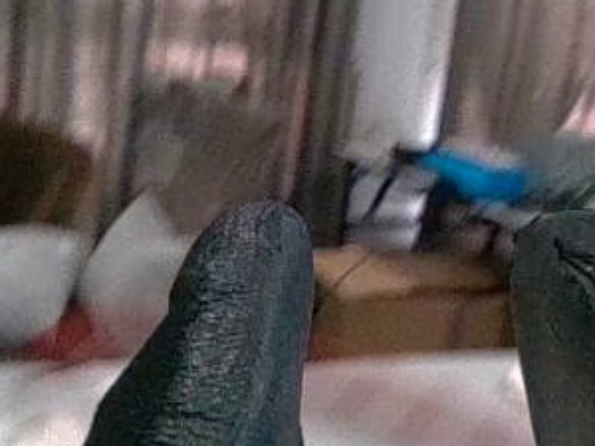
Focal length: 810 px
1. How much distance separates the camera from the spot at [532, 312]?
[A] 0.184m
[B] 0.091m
[B] 0.091m
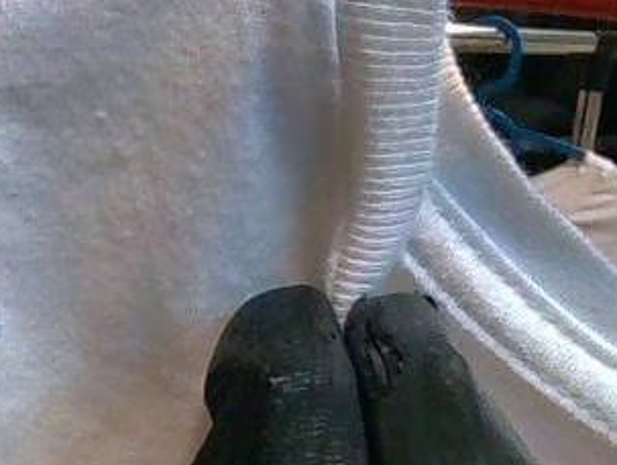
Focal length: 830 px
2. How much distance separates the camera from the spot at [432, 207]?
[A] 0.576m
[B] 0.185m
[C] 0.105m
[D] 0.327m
[C] 0.105m
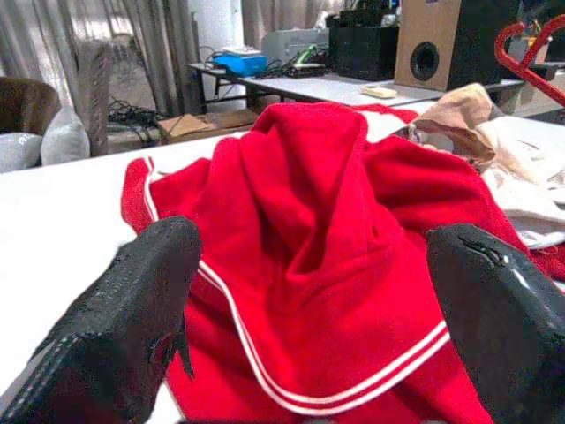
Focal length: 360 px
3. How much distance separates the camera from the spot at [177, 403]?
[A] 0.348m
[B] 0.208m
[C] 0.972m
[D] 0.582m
[B] 0.208m
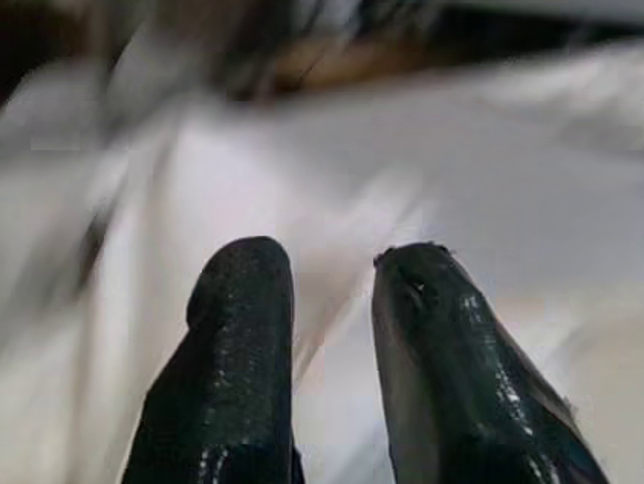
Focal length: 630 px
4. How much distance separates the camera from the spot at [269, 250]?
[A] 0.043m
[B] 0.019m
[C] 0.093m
[C] 0.093m
